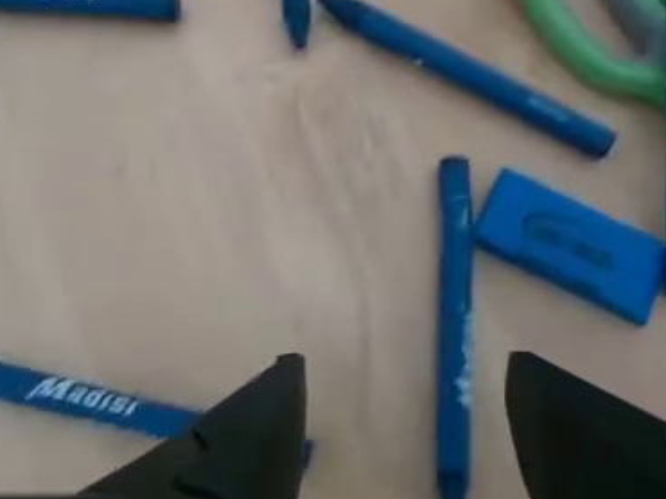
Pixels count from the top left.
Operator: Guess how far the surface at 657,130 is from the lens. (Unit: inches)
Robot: 6.4 inches
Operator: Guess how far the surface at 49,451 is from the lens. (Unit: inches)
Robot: 5.2 inches
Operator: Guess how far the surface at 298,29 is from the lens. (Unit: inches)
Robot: 6.4 inches
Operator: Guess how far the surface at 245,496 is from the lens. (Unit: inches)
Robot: 2.5 inches
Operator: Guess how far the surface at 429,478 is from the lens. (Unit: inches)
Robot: 5.3 inches
